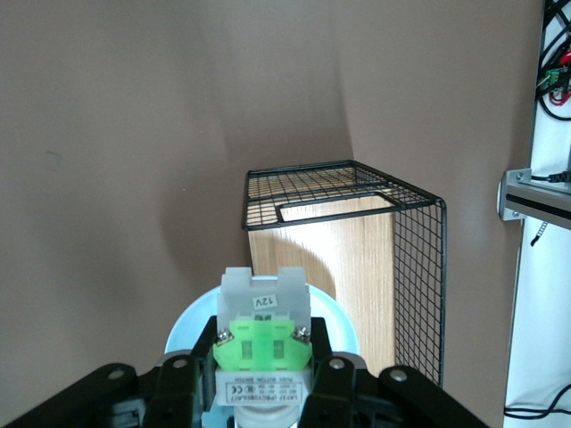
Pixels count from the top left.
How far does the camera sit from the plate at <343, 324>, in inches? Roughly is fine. ~12 in.
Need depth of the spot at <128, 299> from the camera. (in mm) ~527 mm.
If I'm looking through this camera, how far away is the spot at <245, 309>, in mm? ~134 mm.
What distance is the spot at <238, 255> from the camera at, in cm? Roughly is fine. ~53 cm.
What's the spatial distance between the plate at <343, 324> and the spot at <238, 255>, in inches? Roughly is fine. ~10 in.
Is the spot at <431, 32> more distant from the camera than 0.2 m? Yes.
